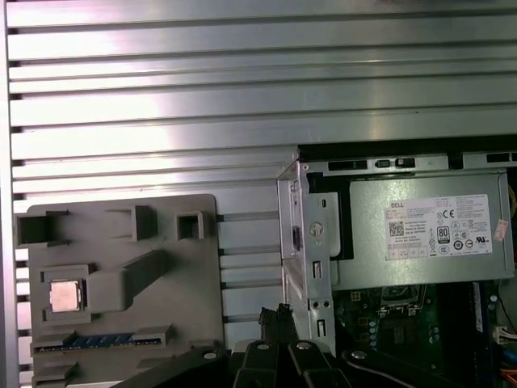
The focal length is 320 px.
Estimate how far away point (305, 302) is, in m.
0.214
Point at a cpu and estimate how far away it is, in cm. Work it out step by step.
Position in the image: (67, 295)
Opposite edges: (64, 282), (66, 311)
Size in pixels = √((66 - 64)² + (311 - 282)²) = 29 px
Real size ≈ 3.3 cm
Depth = focal length · real size / size in pixels = 320 · 3.3 / 29 = 36.4 cm
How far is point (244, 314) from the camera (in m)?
0.377
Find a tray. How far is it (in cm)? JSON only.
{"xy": [162, 324], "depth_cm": 36.7}
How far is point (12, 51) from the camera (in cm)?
37.9
